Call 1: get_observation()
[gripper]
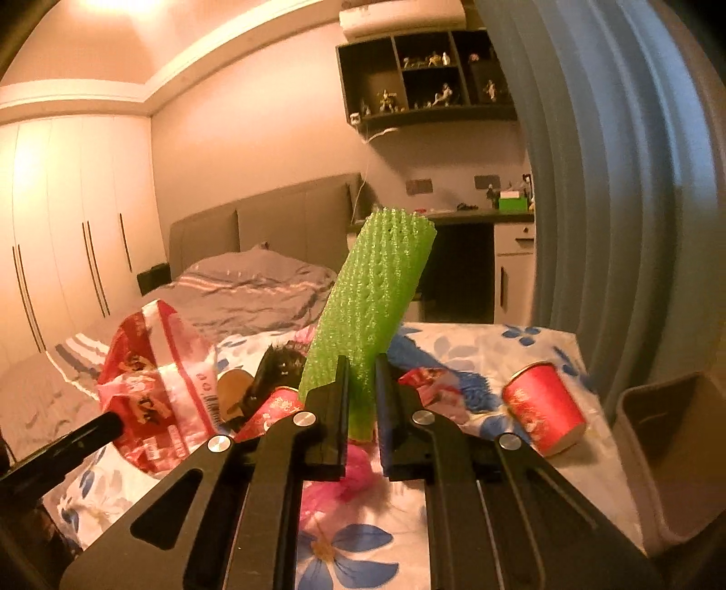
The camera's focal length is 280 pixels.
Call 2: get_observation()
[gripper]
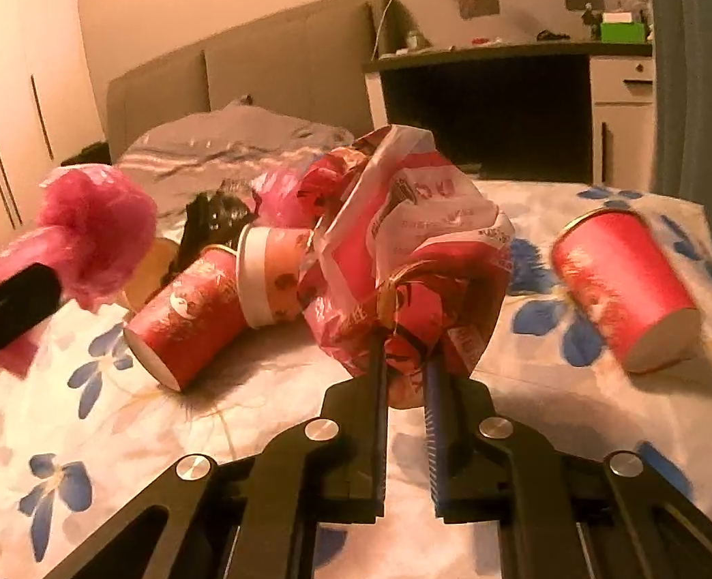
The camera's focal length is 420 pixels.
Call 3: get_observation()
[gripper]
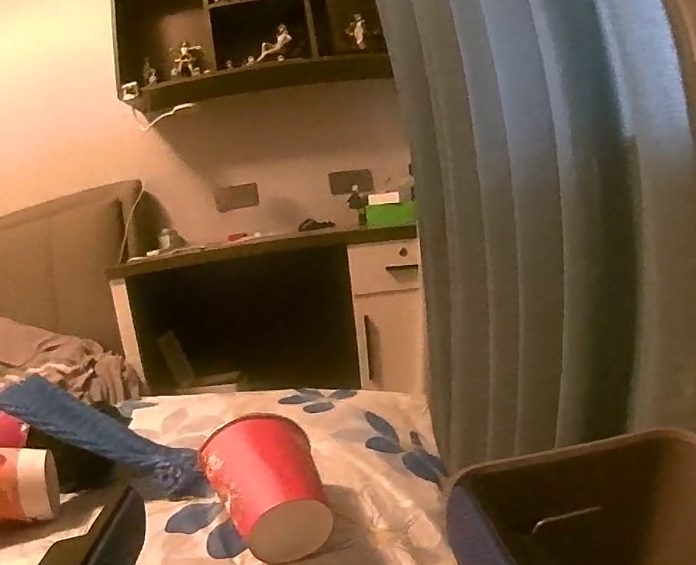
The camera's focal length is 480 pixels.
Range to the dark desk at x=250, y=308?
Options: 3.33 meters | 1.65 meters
1.65 meters
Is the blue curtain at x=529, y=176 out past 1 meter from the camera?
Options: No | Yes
No
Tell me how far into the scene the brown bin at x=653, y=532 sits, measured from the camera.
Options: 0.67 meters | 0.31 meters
0.31 meters
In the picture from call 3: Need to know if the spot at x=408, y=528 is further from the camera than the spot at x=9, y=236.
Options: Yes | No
No
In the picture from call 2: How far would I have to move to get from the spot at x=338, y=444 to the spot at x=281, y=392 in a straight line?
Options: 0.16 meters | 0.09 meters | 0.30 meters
0.16 meters
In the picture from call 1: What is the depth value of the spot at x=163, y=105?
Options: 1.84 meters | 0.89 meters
1.84 meters
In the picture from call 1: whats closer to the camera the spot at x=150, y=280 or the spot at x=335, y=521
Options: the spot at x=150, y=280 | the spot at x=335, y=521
the spot at x=335, y=521
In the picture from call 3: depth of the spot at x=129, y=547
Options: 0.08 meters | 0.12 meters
0.08 meters
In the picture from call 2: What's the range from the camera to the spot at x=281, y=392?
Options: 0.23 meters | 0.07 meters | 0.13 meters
0.23 meters
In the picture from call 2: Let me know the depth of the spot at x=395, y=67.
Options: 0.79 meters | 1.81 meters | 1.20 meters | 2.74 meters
1.20 meters
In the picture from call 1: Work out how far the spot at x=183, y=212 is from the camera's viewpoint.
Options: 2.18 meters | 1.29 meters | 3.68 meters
2.18 meters
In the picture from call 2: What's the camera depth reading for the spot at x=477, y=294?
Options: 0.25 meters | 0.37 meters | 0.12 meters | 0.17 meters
0.12 meters
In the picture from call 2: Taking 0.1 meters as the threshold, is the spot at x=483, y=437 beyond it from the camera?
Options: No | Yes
No
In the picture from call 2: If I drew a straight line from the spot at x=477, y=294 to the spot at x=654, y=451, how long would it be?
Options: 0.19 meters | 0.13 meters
0.13 meters
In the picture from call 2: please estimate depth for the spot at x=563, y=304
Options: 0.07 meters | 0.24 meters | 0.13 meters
0.24 meters
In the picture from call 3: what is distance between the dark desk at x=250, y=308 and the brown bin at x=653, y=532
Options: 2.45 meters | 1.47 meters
1.47 meters
